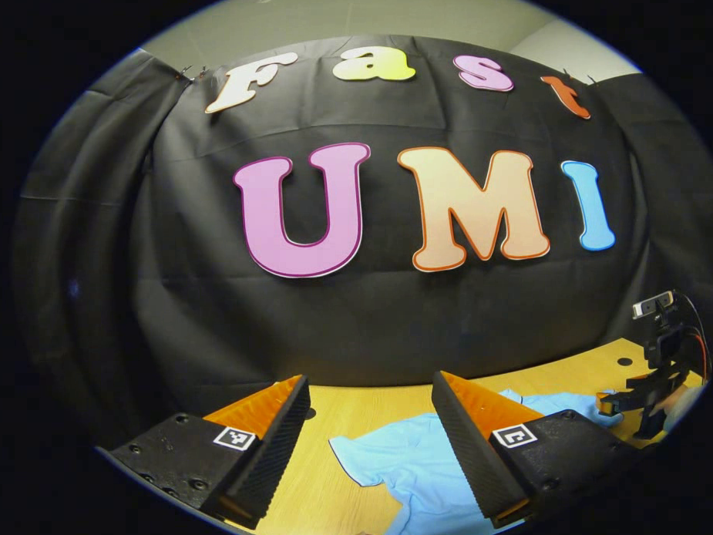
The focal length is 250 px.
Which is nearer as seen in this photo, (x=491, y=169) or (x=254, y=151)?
(x=491, y=169)

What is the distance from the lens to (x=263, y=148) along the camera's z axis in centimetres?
51.6

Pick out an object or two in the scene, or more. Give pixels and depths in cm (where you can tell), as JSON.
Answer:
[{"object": "table", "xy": [357, 414], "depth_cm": 41.3}, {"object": "shirt", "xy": [411, 469]}]

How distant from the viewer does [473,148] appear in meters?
0.47

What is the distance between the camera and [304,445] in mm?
318

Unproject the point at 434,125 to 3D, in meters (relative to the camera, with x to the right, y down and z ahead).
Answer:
(0.182, -0.395, 0.485)

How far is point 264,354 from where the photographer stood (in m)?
0.52

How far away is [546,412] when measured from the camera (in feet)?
0.87

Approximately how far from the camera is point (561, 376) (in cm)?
36.5

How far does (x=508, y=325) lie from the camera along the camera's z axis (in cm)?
45.4

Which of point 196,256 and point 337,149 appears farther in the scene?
point 196,256

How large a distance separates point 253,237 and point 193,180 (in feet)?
0.98

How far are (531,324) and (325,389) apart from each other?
1.678 feet

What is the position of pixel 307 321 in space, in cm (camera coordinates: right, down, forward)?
(-10.4, 12.8, 50.2)

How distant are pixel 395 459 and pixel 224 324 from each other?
1.601 ft

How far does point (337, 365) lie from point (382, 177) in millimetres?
471

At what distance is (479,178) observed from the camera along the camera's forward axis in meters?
0.46

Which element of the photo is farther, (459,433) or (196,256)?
(196,256)
